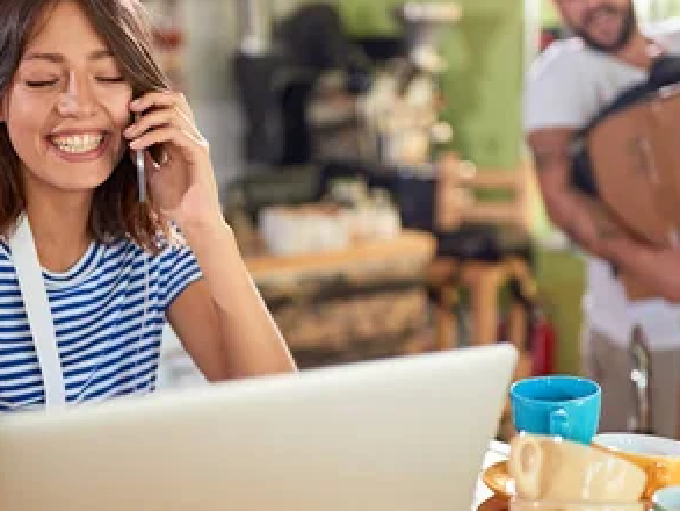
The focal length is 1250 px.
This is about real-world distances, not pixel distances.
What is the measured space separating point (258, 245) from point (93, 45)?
8.67 feet

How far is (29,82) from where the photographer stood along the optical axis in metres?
1.49

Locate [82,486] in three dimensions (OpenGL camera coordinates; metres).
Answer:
(-0.16, -0.15, -0.78)

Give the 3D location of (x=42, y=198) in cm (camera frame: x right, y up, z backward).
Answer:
(-38, 7, -161)

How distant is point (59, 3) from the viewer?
148 cm

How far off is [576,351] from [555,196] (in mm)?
2385

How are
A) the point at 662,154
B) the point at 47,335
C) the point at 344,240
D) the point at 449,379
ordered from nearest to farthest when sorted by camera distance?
1. the point at 449,379
2. the point at 47,335
3. the point at 662,154
4. the point at 344,240

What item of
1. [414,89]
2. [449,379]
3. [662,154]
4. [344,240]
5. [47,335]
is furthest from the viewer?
[414,89]

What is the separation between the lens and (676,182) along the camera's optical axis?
7.61 feet

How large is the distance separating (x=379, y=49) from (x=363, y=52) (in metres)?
0.07

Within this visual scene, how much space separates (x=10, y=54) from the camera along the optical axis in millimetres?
1492

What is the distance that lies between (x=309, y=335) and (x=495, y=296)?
1.09m

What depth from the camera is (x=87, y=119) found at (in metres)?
1.51

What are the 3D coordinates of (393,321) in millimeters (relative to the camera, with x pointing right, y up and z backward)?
(182, -226, -4281)

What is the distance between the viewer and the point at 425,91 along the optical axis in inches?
198

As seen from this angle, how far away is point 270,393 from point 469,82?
15.6 feet

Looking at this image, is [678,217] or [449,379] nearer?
[449,379]

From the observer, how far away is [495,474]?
1387 mm

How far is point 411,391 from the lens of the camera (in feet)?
2.92

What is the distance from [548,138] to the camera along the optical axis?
2757 millimetres

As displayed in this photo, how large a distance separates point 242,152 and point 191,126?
3944 mm

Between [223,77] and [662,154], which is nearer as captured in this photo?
[662,154]

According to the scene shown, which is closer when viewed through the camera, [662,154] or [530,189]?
[662,154]
